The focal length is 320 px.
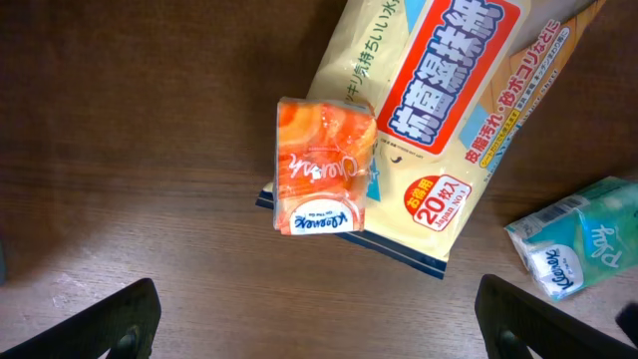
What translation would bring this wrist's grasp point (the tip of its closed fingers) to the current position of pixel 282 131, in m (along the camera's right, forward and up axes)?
(-0.018, 0.073, 0.059)

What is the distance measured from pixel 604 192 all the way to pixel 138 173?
0.312 metres

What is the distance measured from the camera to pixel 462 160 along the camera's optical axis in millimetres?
190

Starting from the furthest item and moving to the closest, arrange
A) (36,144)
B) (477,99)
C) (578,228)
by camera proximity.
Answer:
(36,144), (578,228), (477,99)

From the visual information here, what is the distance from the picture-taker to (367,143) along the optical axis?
0.577ft

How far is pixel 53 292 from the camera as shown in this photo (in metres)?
0.259

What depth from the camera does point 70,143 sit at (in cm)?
22.8

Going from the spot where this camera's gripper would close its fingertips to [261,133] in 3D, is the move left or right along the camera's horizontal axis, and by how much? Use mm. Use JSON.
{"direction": "left", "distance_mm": 39}

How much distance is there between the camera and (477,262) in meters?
0.237

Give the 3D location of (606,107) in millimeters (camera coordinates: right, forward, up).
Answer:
(185, 207, 47)

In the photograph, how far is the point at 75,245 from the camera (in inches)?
9.77

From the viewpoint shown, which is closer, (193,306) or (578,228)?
(578,228)

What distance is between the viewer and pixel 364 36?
0.177 meters

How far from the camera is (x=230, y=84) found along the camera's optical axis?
21.4 centimetres

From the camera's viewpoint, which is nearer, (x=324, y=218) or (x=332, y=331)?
(x=324, y=218)

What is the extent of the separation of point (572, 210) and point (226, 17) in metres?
0.250

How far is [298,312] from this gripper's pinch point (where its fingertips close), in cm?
17.5

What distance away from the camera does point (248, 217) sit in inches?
9.31

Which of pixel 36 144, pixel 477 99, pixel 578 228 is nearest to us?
pixel 477 99

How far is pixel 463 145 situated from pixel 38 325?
0.357 meters

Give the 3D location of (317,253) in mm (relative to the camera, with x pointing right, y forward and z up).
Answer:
(-2, 241, -55)

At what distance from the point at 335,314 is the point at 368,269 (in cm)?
4.6

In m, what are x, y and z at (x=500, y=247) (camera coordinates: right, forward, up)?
(0.131, 0.233, -0.049)

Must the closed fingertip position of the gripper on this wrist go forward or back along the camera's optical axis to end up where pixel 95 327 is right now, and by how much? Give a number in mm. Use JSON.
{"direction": "back", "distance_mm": 26}

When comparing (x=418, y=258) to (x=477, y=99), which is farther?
(x=418, y=258)

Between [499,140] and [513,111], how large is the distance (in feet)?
0.056

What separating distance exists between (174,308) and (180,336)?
0.027 m
